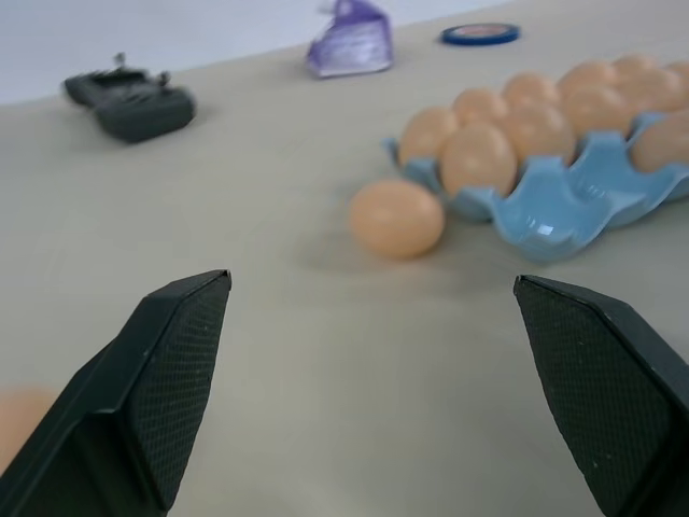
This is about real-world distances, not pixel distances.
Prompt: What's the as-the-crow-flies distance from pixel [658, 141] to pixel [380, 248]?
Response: 16.2cm

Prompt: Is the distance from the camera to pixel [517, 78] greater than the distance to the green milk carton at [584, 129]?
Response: Not in this picture

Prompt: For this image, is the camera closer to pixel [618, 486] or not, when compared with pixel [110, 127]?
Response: Yes

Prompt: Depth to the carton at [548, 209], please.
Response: 21.1cm

